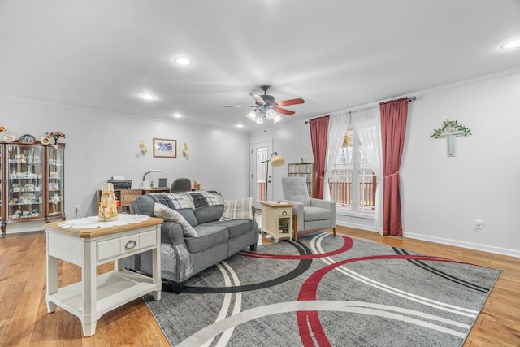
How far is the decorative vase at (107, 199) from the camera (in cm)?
193.4
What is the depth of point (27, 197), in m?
4.352
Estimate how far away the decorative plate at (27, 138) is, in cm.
426.6
